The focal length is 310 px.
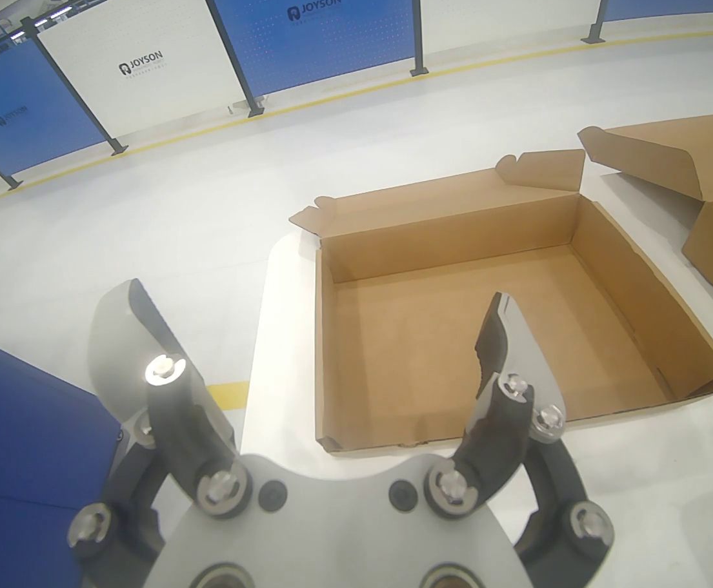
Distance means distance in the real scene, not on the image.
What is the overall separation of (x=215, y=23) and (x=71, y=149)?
207.1 cm

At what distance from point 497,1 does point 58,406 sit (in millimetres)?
3565

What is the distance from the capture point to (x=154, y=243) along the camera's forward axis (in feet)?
5.97

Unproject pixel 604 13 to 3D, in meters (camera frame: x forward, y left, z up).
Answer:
(2.233, -2.026, 2.269)

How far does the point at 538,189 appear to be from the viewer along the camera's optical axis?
405 millimetres

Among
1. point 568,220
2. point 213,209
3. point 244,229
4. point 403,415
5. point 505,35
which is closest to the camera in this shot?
point 403,415

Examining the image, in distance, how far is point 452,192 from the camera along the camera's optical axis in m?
0.53

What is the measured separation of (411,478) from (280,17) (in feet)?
10.19

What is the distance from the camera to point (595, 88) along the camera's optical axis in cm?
196.3

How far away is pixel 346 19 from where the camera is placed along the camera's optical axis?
7.368 feet

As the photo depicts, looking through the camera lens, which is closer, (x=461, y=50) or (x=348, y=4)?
(x=348, y=4)

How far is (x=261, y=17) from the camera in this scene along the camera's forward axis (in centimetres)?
217.9

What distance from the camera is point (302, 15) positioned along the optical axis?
2196mm

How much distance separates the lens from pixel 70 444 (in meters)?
0.88

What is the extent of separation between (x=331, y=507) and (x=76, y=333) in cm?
202.8

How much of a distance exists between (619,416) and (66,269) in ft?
8.65

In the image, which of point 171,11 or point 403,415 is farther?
point 171,11

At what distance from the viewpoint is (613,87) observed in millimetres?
1931

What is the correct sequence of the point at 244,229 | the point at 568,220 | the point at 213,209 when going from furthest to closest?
1. the point at 213,209
2. the point at 244,229
3. the point at 568,220

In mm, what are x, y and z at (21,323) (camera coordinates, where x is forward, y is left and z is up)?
(1599, 1936, -177)

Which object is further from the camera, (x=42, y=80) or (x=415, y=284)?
(x=42, y=80)

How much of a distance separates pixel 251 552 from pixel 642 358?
1.230 feet

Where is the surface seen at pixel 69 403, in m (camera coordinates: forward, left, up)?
(0.896, 0.900, -0.346)
